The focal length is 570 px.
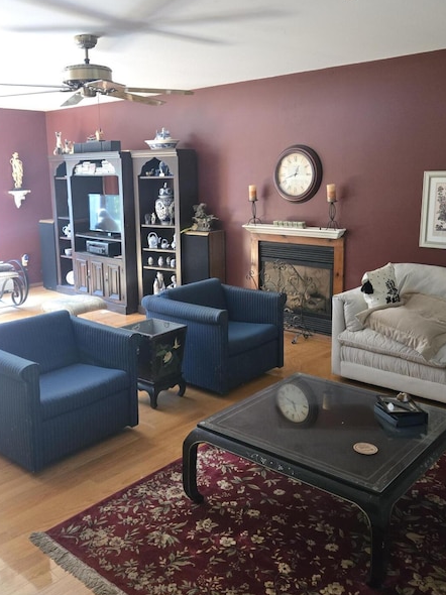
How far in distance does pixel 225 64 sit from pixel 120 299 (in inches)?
118

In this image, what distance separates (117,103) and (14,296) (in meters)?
2.73

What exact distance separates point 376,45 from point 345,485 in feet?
11.0

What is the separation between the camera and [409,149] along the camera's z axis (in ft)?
15.8

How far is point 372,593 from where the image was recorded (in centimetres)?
228

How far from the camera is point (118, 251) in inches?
268

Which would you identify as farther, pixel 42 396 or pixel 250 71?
pixel 250 71

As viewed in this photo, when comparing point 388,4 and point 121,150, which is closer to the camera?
point 388,4

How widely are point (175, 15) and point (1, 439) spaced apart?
266 centimetres

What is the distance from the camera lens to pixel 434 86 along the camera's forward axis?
15.1 feet

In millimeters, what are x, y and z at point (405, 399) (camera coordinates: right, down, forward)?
(910, 511, 2922)

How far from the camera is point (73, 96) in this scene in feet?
12.6

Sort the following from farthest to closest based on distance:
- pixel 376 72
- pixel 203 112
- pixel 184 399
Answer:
pixel 203 112, pixel 376 72, pixel 184 399

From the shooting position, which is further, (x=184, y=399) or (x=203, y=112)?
(x=203, y=112)

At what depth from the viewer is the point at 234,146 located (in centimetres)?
598

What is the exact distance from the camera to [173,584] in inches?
91.2

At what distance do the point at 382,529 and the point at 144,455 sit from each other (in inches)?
60.6

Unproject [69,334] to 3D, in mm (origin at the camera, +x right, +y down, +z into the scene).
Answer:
(-1023, 244, 3751)

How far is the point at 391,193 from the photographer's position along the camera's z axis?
499 cm

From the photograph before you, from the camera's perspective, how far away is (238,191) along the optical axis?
19.8 ft

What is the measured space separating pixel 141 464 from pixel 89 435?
36 cm

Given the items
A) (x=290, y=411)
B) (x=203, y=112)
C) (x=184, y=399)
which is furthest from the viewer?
(x=203, y=112)

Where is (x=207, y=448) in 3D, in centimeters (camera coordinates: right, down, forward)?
(-10, 90, 345)
